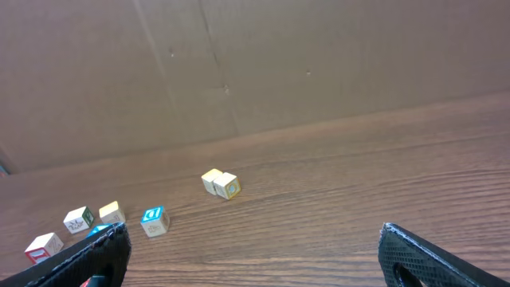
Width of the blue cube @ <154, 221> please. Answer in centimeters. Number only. 3.8
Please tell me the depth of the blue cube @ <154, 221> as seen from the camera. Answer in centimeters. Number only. 38.0
